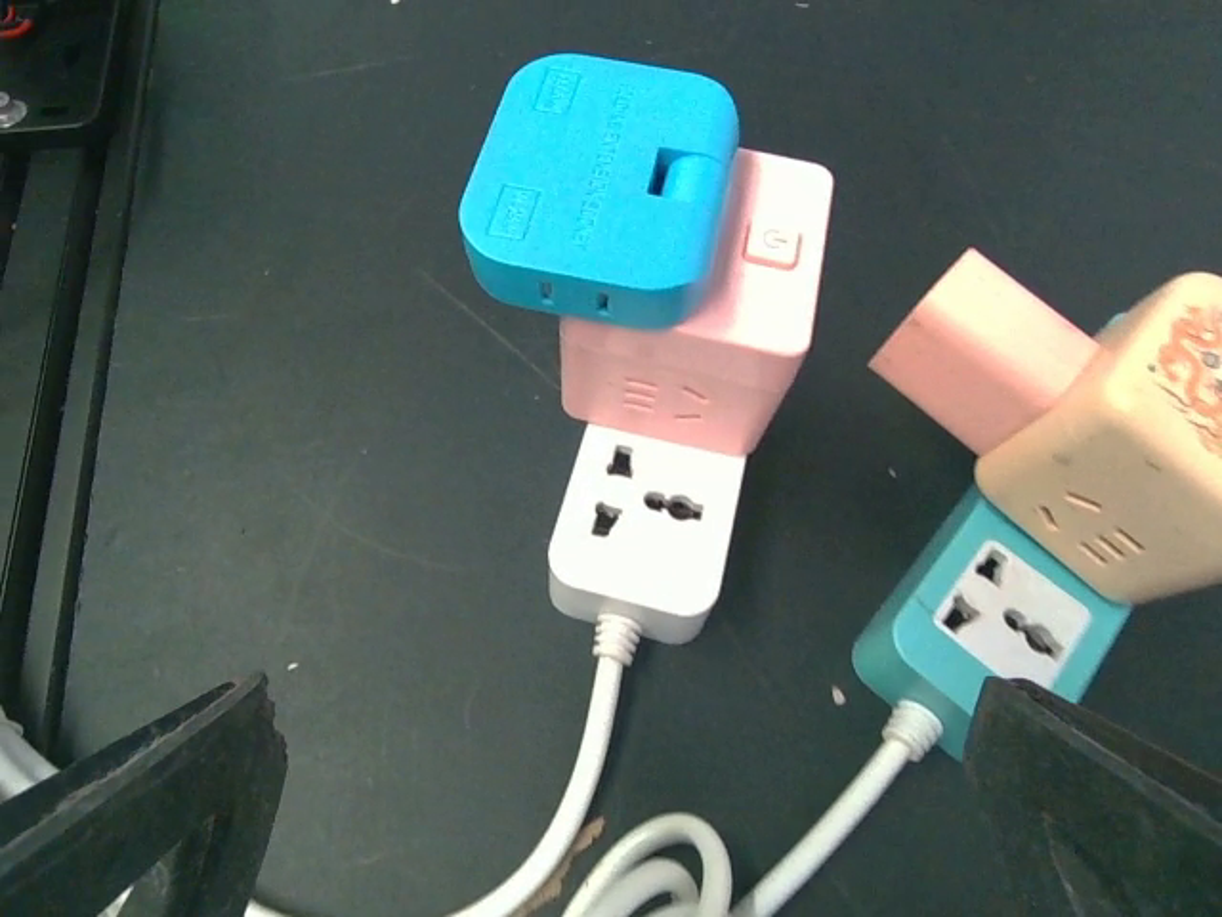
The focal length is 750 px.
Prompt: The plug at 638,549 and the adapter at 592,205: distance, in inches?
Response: 3.7 in

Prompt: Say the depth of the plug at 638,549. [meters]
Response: 0.208 m

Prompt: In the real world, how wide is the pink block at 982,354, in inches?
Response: 1.6 in

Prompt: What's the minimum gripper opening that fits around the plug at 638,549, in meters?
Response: 0.049 m

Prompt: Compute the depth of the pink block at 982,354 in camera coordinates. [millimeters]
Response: 191 mm

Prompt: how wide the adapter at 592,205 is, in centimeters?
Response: 5.5 cm

